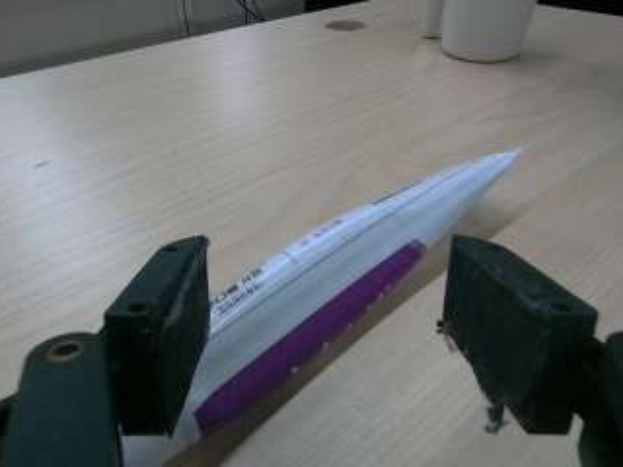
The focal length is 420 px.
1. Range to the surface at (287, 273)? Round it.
Approximately 5 in.
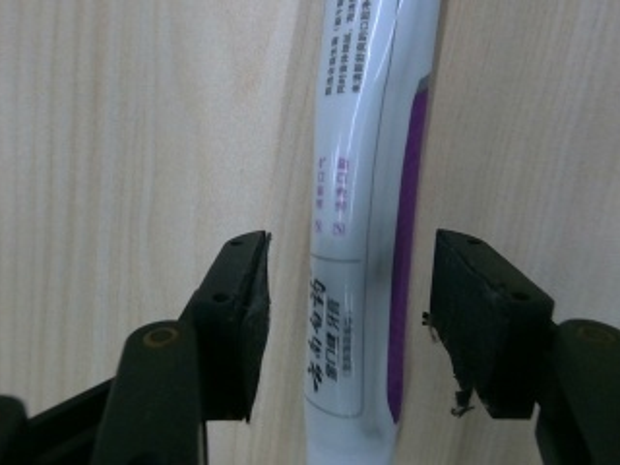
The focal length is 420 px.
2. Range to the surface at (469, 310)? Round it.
Approximately 3 in.
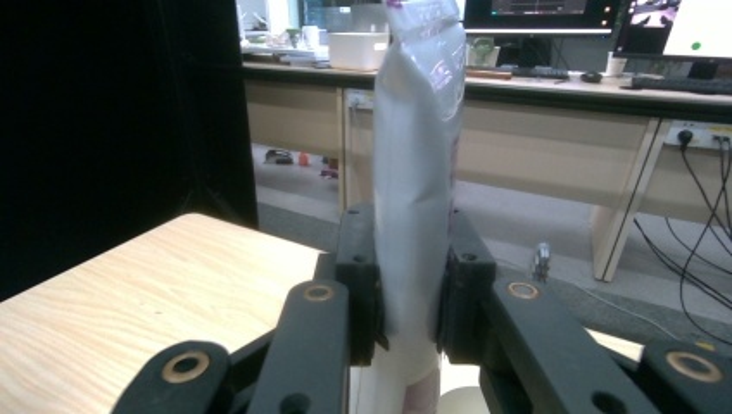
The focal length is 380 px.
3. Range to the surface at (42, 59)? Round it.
Approximately 41 in.
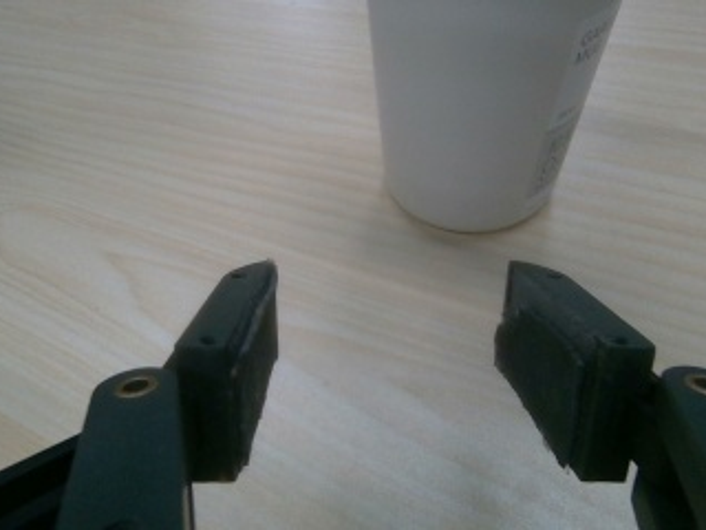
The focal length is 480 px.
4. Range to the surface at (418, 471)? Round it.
Approximately 6 in.
